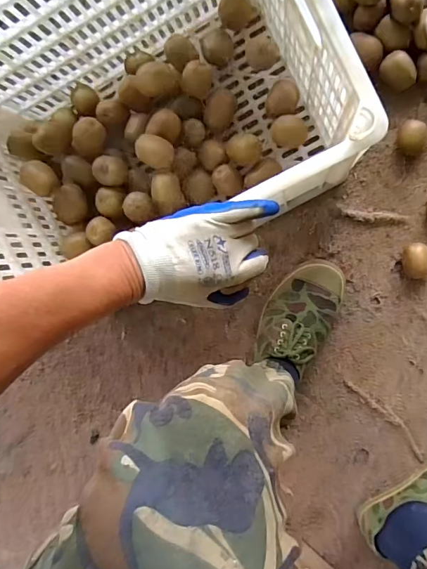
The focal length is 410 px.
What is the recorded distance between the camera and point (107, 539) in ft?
0.664

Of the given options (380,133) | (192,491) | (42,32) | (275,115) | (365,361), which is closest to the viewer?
(192,491)

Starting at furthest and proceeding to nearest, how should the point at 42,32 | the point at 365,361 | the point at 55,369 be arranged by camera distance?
the point at 55,369 → the point at 365,361 → the point at 42,32

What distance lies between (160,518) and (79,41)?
610 millimetres

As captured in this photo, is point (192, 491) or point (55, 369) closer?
point (192, 491)

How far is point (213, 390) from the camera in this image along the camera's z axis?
12.06 inches

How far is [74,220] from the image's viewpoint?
0.653 metres

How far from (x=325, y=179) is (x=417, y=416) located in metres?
0.417

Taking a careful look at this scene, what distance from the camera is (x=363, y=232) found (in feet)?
2.134

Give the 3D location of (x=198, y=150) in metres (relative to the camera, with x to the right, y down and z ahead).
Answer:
(-0.021, -0.205, 0.635)

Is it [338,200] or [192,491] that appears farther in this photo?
[338,200]

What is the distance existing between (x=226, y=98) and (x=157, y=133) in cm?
12.2

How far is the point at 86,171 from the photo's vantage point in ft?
2.120

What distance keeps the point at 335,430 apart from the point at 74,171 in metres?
0.589

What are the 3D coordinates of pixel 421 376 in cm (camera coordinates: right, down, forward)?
(34.2, 15.0, 65.9)

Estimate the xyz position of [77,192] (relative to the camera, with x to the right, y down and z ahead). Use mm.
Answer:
(-202, -138, 635)

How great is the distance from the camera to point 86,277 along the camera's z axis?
1.212 ft

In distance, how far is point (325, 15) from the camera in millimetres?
395

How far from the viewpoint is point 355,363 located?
2.209 ft

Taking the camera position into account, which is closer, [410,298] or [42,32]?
[42,32]

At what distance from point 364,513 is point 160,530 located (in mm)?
588

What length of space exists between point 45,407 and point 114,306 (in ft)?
1.620

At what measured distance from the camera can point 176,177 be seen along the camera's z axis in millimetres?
618
